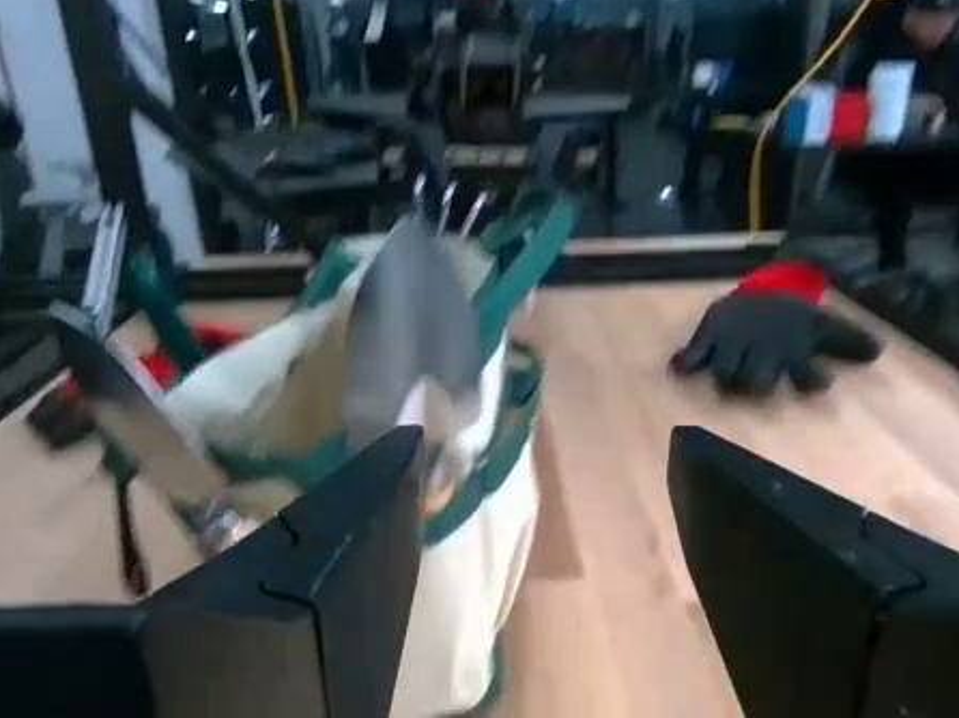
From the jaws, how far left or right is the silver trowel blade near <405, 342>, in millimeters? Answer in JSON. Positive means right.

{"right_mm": -35}

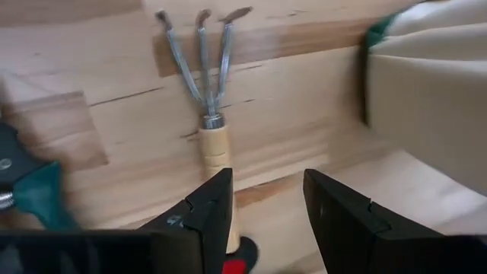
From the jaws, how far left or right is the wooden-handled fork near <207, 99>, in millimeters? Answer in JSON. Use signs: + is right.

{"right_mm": -35}

